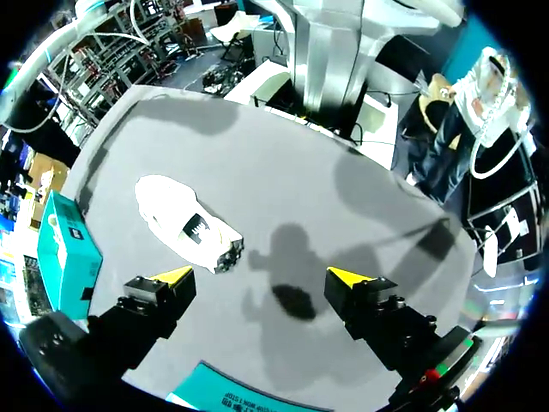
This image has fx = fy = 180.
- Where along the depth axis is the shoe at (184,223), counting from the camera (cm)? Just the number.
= 27.8
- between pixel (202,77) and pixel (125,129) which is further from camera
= pixel (202,77)
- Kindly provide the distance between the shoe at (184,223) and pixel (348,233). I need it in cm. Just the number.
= 31.1
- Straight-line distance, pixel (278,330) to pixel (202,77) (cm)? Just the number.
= 232.7
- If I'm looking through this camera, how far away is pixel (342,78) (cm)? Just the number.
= 50.9
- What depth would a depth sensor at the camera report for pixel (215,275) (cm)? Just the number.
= 33.4
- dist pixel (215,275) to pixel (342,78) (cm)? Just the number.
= 74.0
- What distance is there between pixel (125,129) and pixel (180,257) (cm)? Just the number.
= 55.4
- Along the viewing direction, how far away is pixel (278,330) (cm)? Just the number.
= 29.5
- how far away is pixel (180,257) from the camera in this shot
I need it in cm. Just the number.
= 34.8
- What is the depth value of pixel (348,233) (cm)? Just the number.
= 34.4
